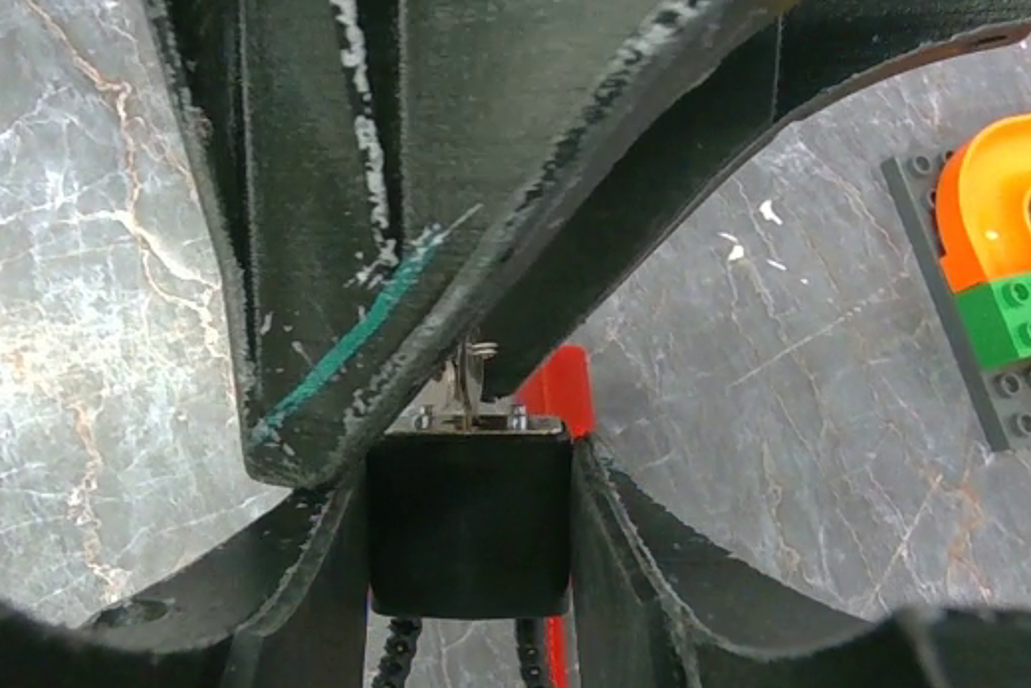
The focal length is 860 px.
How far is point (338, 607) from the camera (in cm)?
10.0
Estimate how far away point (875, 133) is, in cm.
36.7
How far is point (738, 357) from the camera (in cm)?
32.2
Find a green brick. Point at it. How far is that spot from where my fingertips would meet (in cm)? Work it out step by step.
Where the fingertips would meet: at (474, 448), depth ≈ 15.0 cm
Green brick: at (1016, 318), depth ≈ 32.2 cm
Ahead = object depth − fingertip depth = 32.2 − 15.0 = 17.2 cm
Right of the fingertips ≈ 20.3 cm
Down from the fingertips ≈ -2.9 cm
Total distance = √(ahead² + right² + down²) = √(17.2² + 20.3² + (-2.9)²) = 26.8 cm
